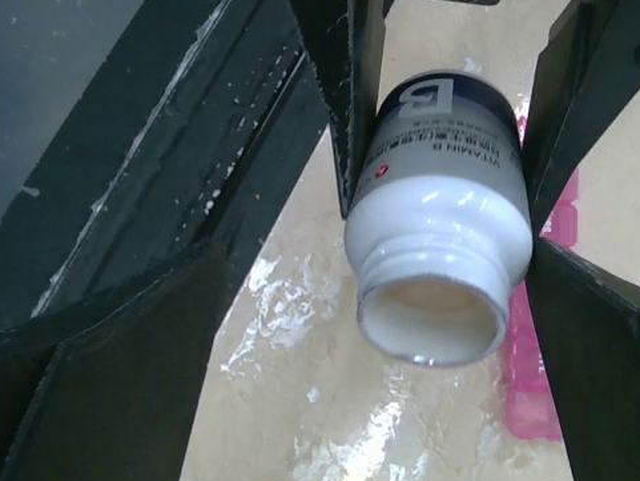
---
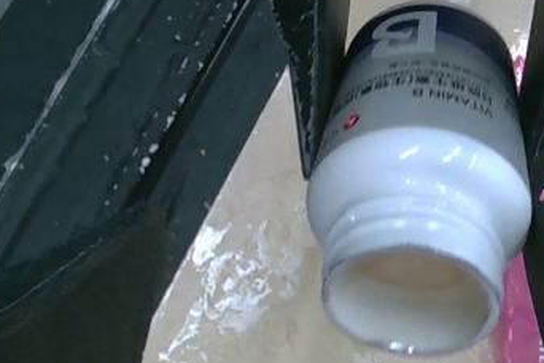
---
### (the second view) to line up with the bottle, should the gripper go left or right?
right

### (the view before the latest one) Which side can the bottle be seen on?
right

